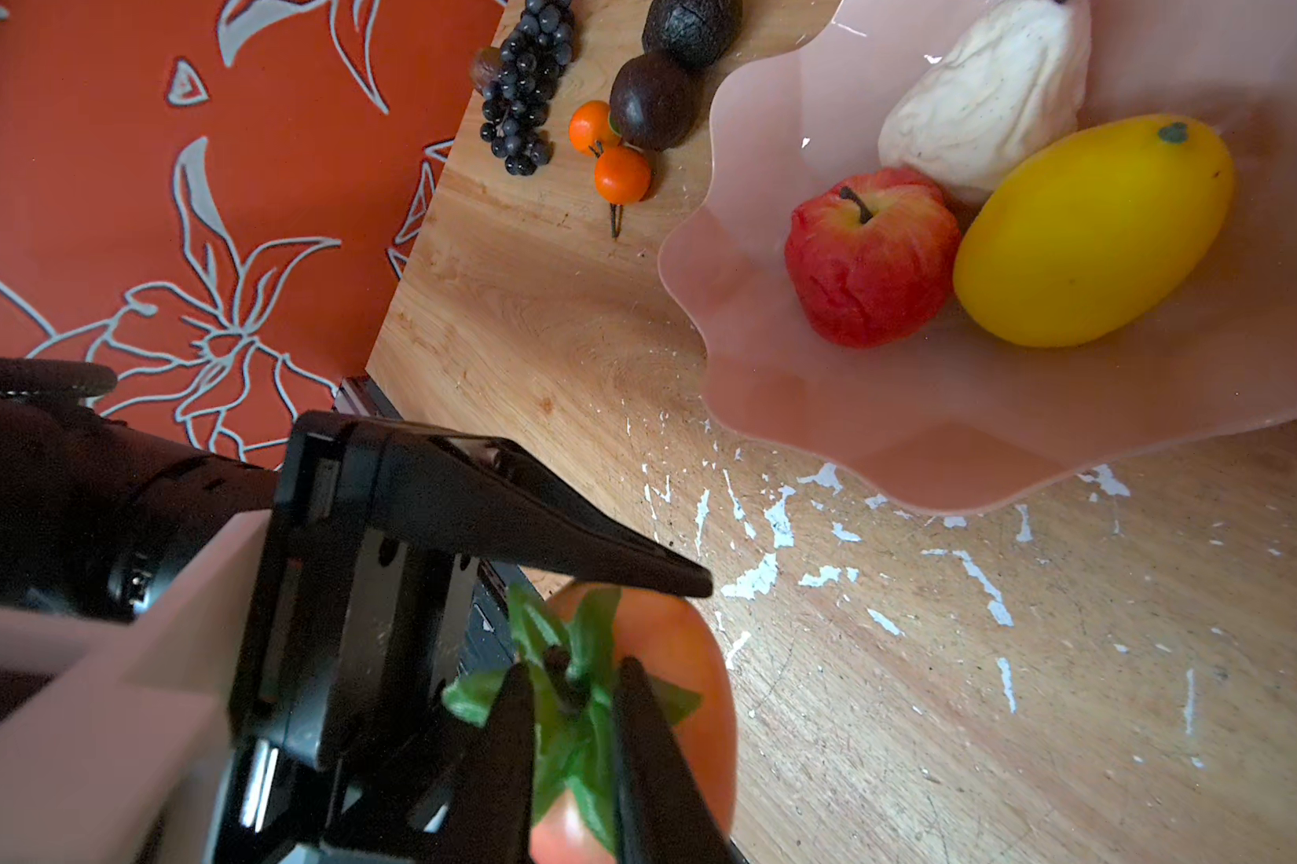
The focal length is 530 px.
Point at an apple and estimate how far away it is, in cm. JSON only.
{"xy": [871, 245], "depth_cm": 22.1}
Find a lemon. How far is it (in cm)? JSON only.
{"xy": [1097, 225], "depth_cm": 16.6}
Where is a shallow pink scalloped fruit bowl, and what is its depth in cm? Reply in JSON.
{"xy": [961, 418], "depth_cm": 22.7}
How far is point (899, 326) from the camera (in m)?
0.242
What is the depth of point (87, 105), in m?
0.503
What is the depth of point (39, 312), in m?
0.537
